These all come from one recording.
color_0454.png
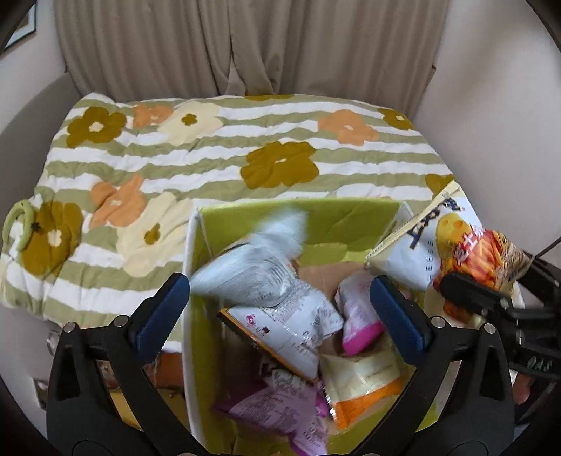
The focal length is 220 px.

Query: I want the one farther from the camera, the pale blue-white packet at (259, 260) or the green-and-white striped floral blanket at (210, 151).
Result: green-and-white striped floral blanket
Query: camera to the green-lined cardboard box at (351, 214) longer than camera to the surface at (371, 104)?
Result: no
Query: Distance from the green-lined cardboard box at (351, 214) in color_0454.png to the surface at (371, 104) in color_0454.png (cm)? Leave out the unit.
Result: 122.9
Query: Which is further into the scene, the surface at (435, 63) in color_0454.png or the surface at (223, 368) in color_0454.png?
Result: surface at (435, 63) in color_0454.png
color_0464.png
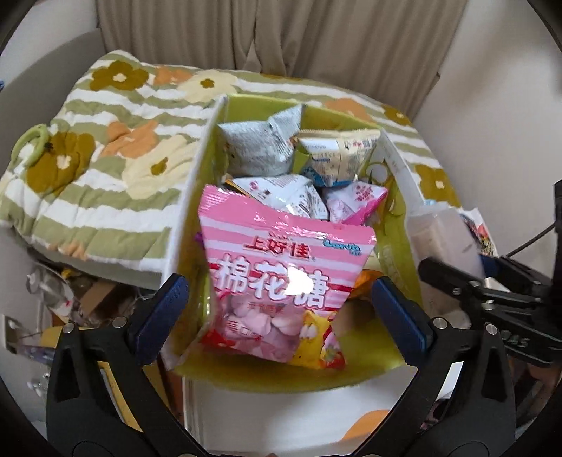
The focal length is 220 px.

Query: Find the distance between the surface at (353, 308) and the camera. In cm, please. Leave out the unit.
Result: 24.4
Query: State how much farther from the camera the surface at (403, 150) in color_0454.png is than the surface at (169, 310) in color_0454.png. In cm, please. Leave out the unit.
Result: 75.8
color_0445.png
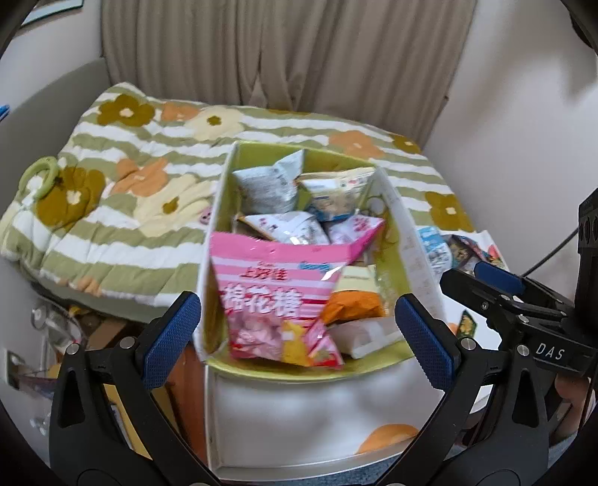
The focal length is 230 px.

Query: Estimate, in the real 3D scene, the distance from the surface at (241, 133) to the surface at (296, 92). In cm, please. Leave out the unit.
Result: 45.2
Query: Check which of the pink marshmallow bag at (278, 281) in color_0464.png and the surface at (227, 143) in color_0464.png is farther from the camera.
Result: surface at (227, 143) in color_0464.png
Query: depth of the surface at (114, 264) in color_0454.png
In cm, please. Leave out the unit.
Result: 42.3
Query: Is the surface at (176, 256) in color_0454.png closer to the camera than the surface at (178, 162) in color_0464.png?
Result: yes
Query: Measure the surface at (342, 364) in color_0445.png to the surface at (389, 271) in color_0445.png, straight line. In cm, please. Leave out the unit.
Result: 19.1
